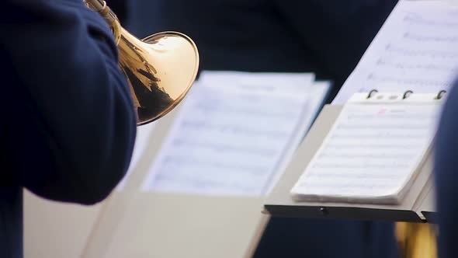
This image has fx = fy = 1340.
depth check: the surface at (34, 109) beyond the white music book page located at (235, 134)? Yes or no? no
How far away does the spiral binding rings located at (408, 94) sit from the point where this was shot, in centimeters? The depth is 180.9 centimeters.
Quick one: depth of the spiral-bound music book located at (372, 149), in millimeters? Depth: 1767 millimeters.
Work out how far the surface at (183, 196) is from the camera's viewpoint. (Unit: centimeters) I'd say 222.1 centimeters.
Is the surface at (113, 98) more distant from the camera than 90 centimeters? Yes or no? yes
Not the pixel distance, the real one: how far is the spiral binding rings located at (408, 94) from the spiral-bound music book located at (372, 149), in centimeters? Roughly 10.0 centimeters in a straight line.
